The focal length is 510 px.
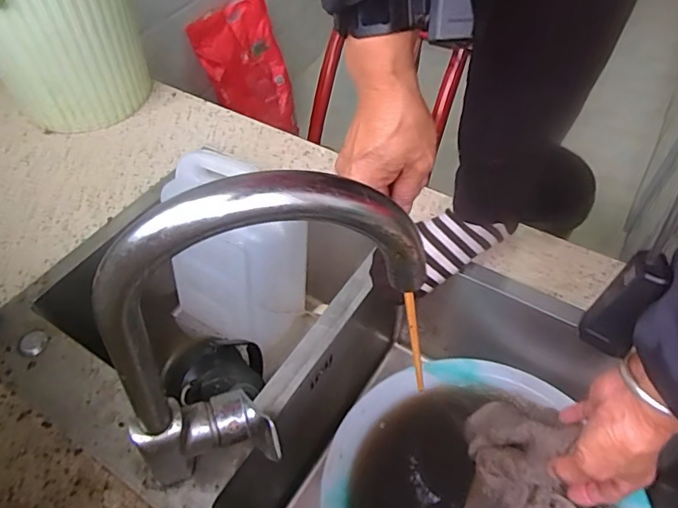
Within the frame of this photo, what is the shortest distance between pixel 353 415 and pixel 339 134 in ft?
3.086

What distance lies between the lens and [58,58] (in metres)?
0.711

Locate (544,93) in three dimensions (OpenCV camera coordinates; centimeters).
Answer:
(18.4, -14.4, 47.1)

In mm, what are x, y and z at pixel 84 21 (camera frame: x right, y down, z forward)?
(-348, -317, 697)

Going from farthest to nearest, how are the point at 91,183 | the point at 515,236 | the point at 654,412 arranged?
the point at 91,183 > the point at 515,236 > the point at 654,412

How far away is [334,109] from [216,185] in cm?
120.5

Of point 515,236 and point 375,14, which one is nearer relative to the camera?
point 375,14

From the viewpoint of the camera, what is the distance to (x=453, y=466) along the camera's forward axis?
0.586m

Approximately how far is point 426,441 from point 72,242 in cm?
50.9

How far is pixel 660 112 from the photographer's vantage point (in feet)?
5.735

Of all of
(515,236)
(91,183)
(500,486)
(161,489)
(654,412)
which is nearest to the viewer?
(654,412)

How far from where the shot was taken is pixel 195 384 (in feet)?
1.666

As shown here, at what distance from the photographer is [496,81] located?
47.0cm

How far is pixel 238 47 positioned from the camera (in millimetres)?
1803

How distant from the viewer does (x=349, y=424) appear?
0.596 metres

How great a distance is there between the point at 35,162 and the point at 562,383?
0.823 metres

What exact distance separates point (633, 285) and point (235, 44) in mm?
1746

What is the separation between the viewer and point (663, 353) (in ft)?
0.970

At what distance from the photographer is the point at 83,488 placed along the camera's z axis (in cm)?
45.0

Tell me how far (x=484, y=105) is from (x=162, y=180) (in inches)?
18.03

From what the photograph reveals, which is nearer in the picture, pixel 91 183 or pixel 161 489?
pixel 161 489

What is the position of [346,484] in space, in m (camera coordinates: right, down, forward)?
(0.008, 0.253, 0.555)

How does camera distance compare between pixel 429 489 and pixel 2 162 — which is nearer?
pixel 429 489
